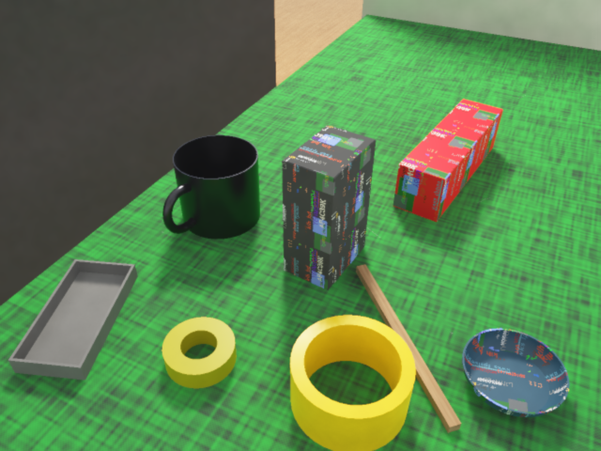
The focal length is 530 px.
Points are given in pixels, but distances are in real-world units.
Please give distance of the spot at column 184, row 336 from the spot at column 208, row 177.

About 9.6 in.

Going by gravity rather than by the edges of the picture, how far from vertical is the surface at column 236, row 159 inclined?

About 0 degrees.

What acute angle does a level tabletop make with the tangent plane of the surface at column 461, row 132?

About 0 degrees.

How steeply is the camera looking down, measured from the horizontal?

About 39 degrees.

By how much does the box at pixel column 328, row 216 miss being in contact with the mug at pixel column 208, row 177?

About 2.8 in.

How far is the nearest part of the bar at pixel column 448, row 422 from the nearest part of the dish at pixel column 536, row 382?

About 0.9 in.

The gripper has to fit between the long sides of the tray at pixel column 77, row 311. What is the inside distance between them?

About 2.3 in.

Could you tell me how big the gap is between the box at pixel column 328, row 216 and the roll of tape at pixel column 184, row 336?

About 4.0 in.

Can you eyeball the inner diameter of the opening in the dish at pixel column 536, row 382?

About 3.2 in.

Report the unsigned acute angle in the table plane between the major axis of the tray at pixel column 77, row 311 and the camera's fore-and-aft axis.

About 6 degrees.

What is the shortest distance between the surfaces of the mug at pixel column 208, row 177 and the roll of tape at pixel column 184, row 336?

About 4.7 in.

